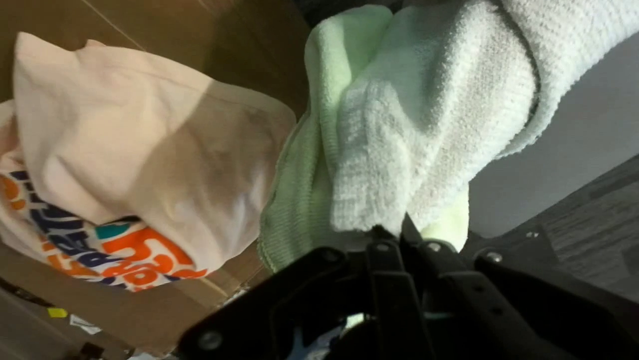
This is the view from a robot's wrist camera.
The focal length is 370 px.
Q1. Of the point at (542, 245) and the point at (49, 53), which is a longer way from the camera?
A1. The point at (542, 245).

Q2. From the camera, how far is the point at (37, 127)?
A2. About 0.294 meters.

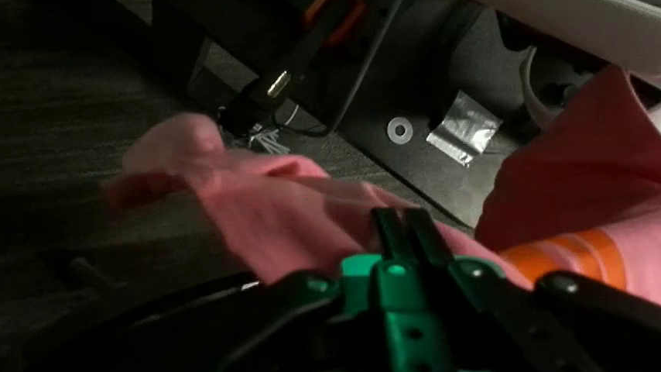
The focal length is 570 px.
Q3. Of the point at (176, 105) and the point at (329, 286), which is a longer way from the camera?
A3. The point at (176, 105).

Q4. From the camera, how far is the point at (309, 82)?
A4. About 0.377 meters.

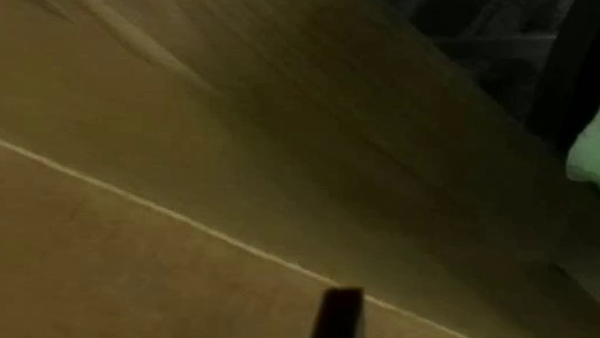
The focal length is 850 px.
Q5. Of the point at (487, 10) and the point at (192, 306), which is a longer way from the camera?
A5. The point at (487, 10).

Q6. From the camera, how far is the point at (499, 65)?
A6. About 1.182 meters.

